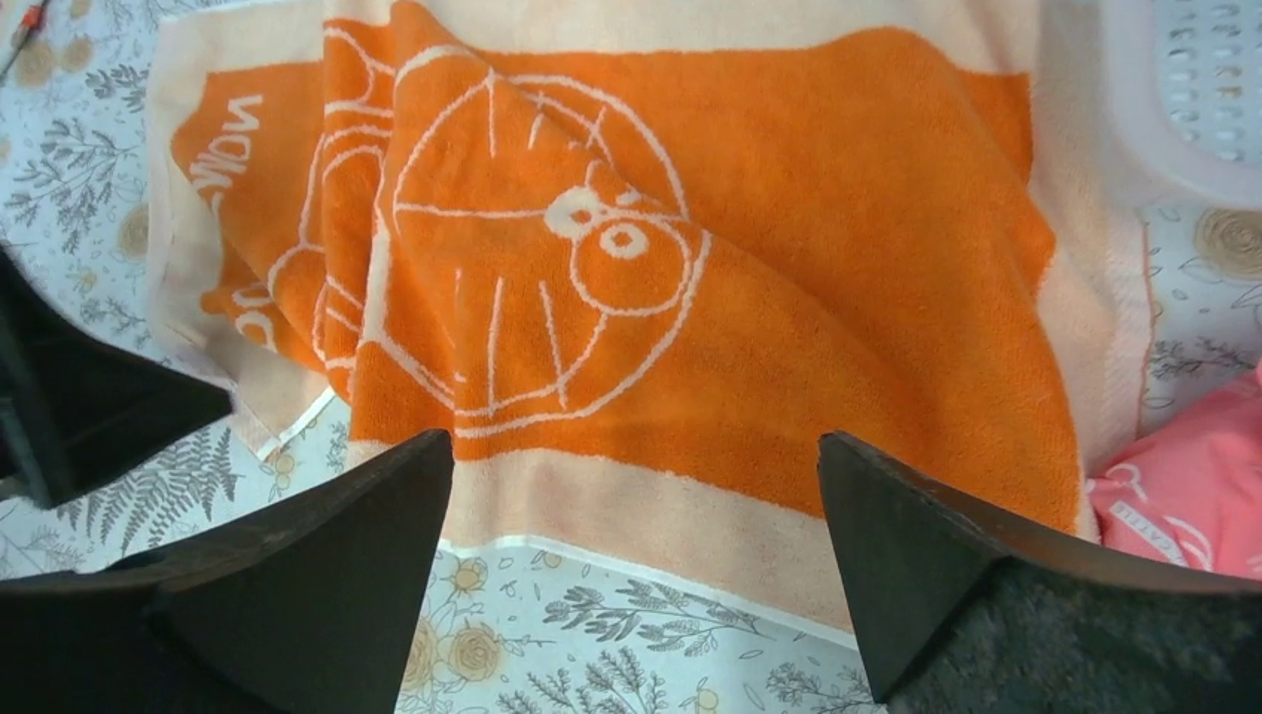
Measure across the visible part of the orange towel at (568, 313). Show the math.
True size ≈ 54.9 cm
Edge pixels: (155, 313), (1146, 313)
Apparent size = 1146 - 155 = 991 px
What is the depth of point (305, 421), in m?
0.371
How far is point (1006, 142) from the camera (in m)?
0.295
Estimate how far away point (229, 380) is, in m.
0.388
